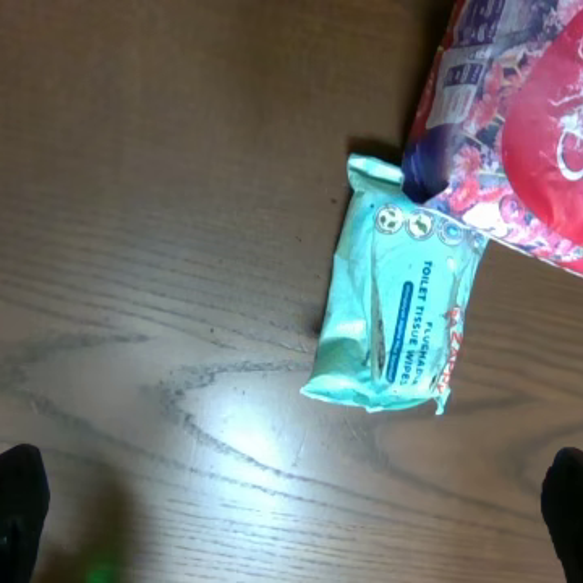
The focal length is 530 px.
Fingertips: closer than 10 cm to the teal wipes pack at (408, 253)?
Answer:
No.
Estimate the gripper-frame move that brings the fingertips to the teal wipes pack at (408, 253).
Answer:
5.5 cm to the right; 2.0 cm down; 15.9 cm forward.
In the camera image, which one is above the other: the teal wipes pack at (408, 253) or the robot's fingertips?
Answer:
The teal wipes pack at (408, 253).
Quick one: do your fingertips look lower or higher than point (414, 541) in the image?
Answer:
Higher.
